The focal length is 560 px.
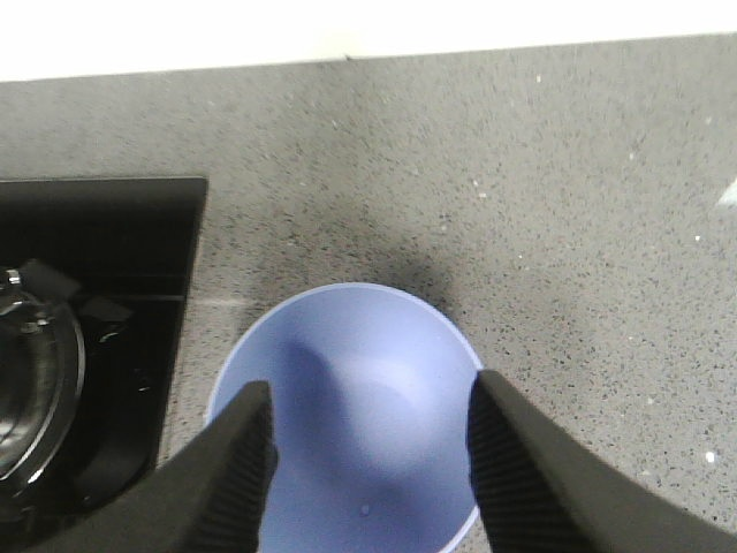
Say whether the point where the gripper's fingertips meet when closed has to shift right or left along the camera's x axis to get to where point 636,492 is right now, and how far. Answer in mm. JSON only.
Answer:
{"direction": "right", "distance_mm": 32}

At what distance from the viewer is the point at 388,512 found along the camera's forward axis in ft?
1.003

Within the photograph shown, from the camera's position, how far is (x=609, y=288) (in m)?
0.357

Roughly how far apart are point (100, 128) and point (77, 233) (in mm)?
99

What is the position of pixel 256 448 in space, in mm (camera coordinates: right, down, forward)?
(-20, 31, 96)

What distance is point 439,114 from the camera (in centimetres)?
42.7

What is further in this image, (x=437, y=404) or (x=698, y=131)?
(x=698, y=131)

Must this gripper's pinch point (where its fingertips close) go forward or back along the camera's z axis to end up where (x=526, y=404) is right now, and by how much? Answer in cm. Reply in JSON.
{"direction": "back", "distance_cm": 2.0}

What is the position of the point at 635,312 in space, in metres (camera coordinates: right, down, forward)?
(0.161, 0.030, 0.349)

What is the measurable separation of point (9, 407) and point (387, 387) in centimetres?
24.4

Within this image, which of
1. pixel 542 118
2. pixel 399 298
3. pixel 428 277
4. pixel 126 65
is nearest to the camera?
pixel 399 298

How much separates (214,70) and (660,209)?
0.362 meters

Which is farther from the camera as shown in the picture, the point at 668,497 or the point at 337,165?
the point at 337,165

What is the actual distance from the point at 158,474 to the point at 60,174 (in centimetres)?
46.0

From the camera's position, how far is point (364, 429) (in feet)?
1.117

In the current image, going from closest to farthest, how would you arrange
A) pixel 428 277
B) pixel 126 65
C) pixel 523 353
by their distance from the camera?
pixel 523 353, pixel 428 277, pixel 126 65

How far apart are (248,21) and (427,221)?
0.207m

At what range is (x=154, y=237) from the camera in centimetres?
42.3

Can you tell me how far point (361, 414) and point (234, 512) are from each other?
0.266m

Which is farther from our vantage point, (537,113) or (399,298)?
(537,113)

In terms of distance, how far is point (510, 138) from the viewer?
0.409m

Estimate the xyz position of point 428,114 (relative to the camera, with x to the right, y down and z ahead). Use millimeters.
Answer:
(42, -114, 428)

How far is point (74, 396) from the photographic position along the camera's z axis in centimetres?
37.9

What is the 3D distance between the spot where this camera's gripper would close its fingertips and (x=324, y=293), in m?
0.194

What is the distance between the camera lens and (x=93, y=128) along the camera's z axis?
0.478 m

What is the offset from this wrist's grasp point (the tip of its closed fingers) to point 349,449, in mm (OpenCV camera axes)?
(-15, 78, 218)

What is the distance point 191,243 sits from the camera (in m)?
0.416
